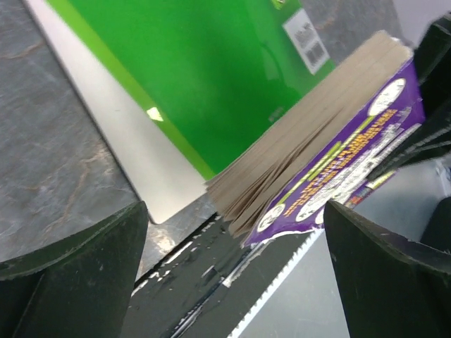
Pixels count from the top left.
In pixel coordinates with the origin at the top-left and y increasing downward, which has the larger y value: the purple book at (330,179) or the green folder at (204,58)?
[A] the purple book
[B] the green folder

[A] the purple book

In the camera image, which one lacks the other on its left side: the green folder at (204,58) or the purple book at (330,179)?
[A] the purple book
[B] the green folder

[B] the green folder

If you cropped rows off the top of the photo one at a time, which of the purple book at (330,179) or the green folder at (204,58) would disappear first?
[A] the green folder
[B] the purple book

[A] the green folder

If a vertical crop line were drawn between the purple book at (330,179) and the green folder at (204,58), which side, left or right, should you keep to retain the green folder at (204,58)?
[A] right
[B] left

[B] left

